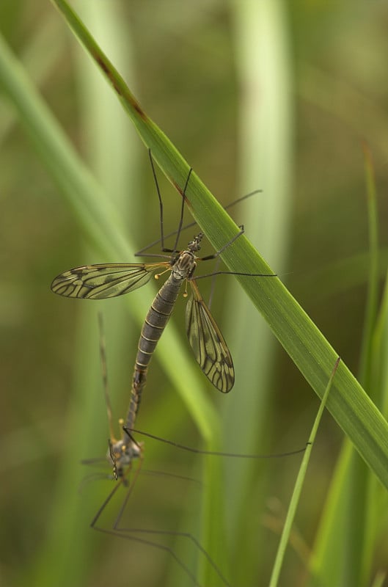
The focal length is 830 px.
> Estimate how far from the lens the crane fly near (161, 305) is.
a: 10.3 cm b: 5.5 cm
a
